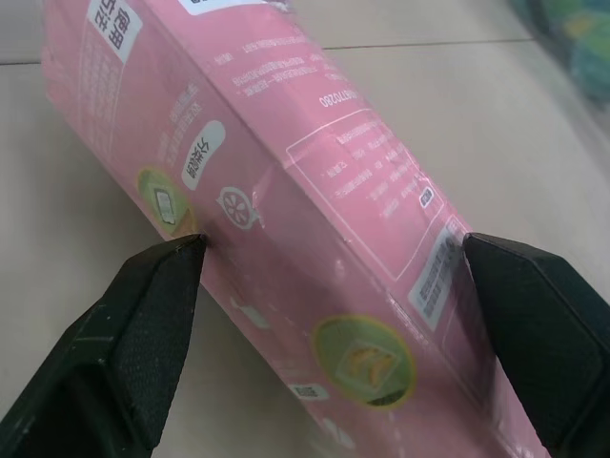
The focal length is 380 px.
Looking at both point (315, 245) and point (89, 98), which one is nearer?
point (315, 245)

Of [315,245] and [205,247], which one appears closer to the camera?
[315,245]

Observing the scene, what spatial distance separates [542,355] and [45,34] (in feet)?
0.47

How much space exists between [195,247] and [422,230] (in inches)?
2.17

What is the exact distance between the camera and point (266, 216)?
7.9cm

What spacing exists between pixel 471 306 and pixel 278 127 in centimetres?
6.1

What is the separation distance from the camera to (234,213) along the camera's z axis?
0.277 ft

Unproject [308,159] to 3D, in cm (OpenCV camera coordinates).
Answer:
(0.1, -1.4, 7.7)

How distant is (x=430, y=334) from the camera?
77 mm

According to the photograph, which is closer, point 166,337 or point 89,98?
point 166,337

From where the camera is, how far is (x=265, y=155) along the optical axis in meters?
0.07

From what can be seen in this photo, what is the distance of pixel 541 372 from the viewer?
0.07 metres

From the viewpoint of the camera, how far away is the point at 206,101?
0.253ft

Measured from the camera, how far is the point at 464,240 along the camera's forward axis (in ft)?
0.32

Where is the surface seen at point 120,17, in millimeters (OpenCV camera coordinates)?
(-40, -46, 81)

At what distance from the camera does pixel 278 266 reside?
83 millimetres

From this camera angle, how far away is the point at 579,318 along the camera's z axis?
0.06 m

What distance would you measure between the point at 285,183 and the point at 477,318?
0.06m

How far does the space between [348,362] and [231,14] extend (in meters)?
0.08

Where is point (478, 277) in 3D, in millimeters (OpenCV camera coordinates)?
(42, 11, 89)
